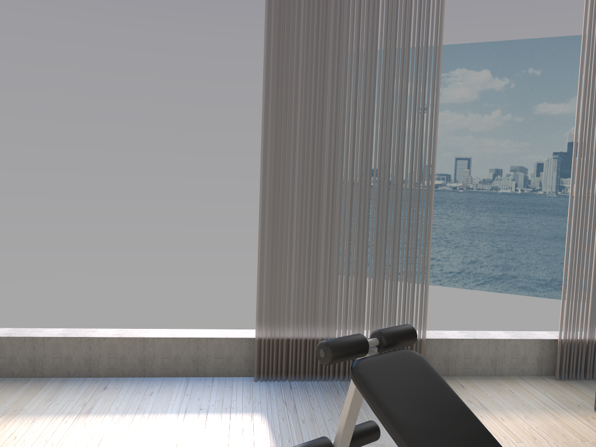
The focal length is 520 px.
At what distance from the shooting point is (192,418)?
275cm

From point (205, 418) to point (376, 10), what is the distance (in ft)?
8.42

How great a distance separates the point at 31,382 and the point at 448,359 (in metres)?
2.66

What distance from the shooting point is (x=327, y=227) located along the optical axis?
10.7 ft

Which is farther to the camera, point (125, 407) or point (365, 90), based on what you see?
point (365, 90)

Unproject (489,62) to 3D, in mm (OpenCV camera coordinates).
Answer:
(11210, -9407, 30169)

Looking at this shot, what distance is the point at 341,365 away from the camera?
3.33m

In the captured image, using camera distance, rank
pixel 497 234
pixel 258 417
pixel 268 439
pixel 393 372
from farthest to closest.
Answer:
pixel 497 234, pixel 258 417, pixel 268 439, pixel 393 372

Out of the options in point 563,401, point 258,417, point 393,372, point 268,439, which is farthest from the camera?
point 563,401

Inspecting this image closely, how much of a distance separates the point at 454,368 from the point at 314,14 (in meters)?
2.47

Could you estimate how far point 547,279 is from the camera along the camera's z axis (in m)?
29.6

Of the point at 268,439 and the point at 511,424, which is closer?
the point at 268,439

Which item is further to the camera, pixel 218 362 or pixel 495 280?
pixel 495 280

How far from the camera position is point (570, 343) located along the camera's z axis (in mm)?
3522

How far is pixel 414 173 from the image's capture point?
10.7 feet

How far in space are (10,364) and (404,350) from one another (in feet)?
8.45

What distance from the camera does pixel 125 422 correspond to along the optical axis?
2.68 meters

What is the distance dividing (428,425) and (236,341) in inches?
75.6

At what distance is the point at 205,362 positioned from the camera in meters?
3.31

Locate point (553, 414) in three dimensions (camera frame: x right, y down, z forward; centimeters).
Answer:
(146, 109, 295)

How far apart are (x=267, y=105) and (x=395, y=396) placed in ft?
6.74

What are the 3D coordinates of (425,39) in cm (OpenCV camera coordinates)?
(79, -114, 320)

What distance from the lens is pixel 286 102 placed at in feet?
10.4
